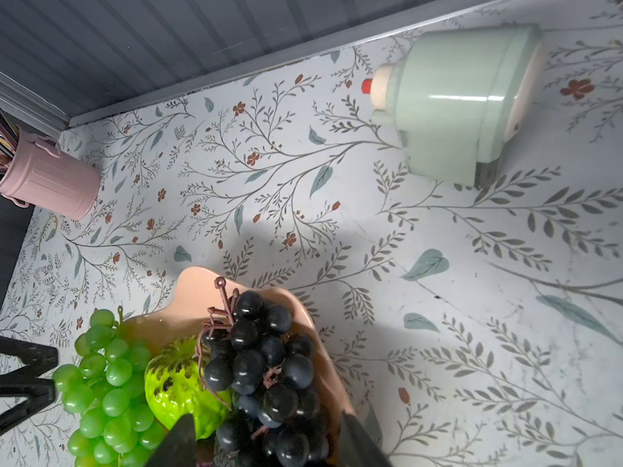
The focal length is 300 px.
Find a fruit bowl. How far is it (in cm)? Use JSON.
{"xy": [172, 323], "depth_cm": 26.7}
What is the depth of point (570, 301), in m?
0.175
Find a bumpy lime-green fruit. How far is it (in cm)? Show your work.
Pixel: (175, 392)
Opposite edges: (162, 348), (202, 438)
Size in the image = sqrt((202 - 162)**2 + (438 - 348)**2) = 98 px
Physical size ~ 7.0 cm
Distance from the camera = focal length * physical size / size in the image = 300 * 7.0 / 98 = 21.4 cm
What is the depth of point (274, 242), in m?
0.292
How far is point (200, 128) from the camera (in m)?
0.393
